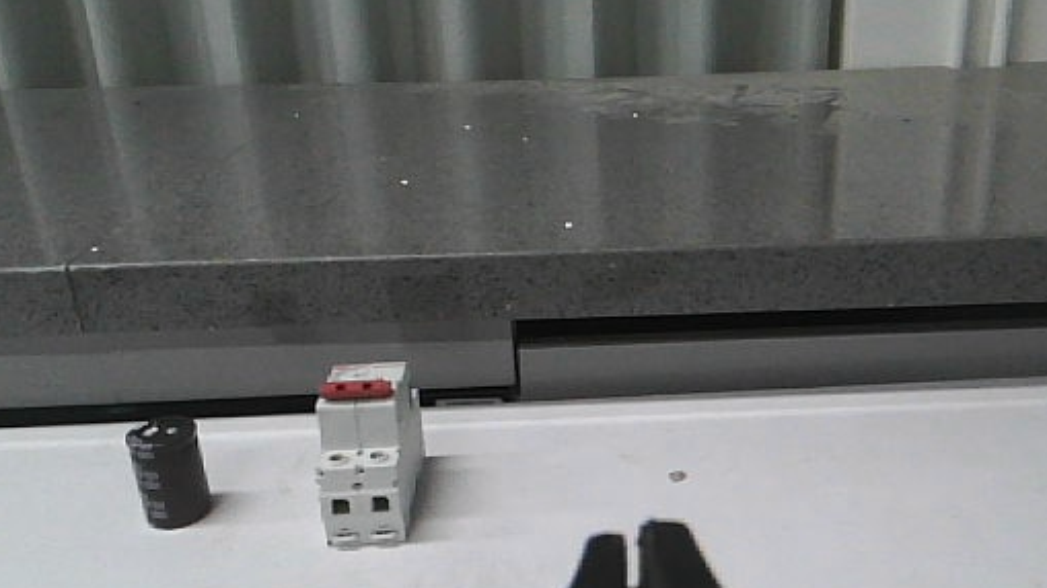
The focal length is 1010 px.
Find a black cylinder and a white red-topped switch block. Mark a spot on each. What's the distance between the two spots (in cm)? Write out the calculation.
Black cylinder: pixel (165, 457), depth ≈ 46.6 cm
White red-topped switch block: pixel (371, 424), depth ≈ 45.5 cm
Offset across the image ≈ 9.7 cm
Depth offset = 46.6 − 45.5 = 1.1 cm
Total distance = √(offset across the image² + depth offset²) = √(9.7² + 1.1²) = 9.8 cm
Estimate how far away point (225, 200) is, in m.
0.652
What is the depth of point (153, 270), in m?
0.539
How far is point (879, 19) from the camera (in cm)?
108.0
